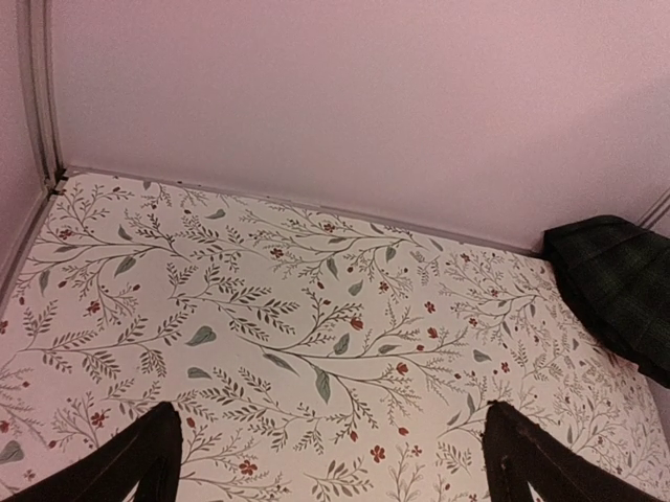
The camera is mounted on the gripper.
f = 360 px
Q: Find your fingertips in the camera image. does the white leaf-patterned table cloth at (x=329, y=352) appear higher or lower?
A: higher
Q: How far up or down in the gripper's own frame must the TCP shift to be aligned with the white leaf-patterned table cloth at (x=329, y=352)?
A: down 173 mm
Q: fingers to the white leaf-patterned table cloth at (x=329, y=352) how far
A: 281 mm
